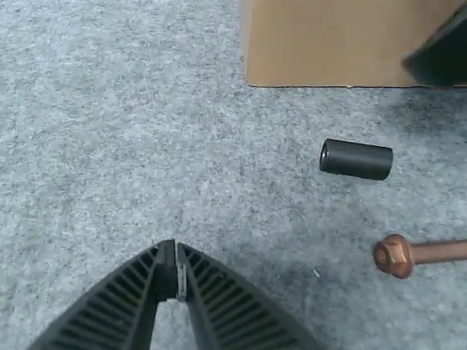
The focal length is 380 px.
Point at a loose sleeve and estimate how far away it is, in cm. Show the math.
Pixel: (356, 159)
Opposite edges: (353, 177), (358, 143)
Span in the image = √((358 - 353)² + (177 - 143)²) = 34 px
Physical span ≈ 1.9 cm
Distance from the camera = focal length · physical span / span in the image = 380 · 1.9 / 34 = 21.2 cm
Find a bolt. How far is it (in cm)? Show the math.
Pixel: (416, 255)
Opposite edges: (372, 254), (454, 261)
Span in the image = √((454 - 372)² + (261 - 254)²) = 82 px
Physical span ≈ 3.8 cm
Distance from the camera = focal length · physical span / span in the image = 380 · 3.8 / 82 = 17.6 cm
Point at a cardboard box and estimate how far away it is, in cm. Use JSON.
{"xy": [325, 43], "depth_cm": 22.5}
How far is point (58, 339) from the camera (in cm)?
8.4
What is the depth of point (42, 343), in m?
0.083
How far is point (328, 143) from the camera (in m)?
0.208
